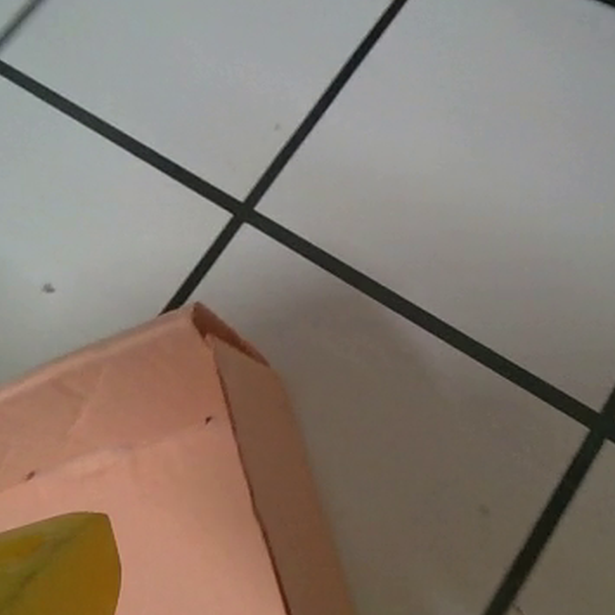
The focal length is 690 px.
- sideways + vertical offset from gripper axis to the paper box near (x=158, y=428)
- 46mm left / 24mm down
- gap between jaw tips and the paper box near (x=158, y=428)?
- 77mm
